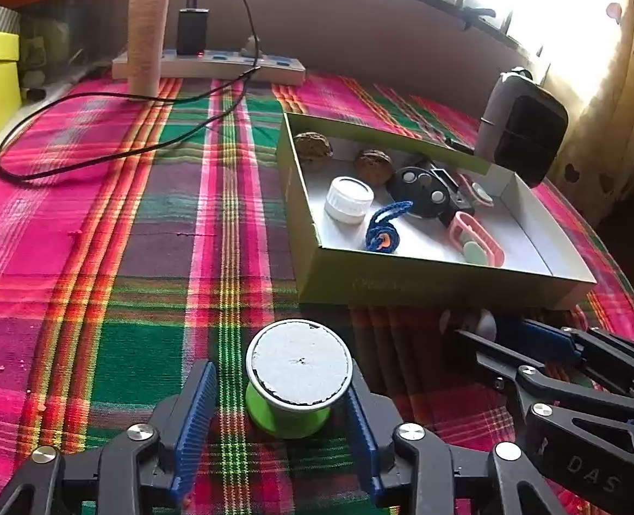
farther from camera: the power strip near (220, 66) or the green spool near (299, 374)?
The power strip
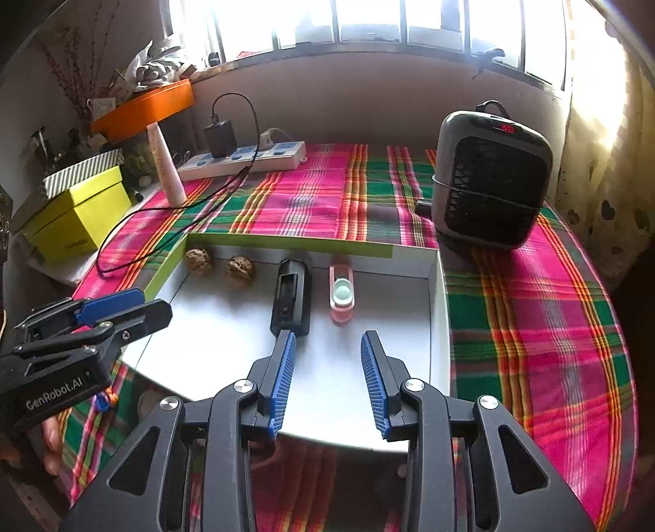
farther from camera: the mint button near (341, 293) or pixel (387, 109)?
Pixel (387, 109)
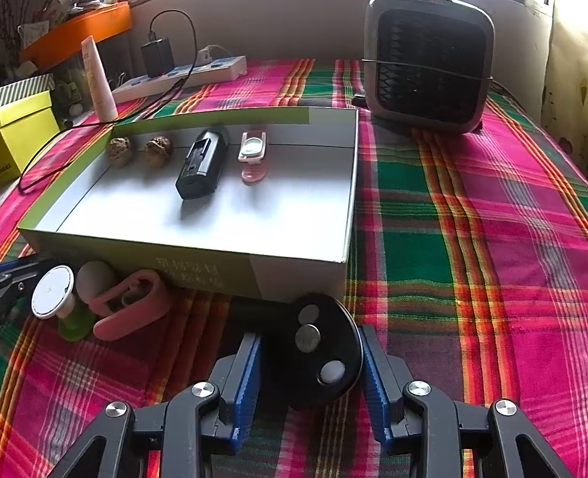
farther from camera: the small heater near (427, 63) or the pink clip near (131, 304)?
The small heater
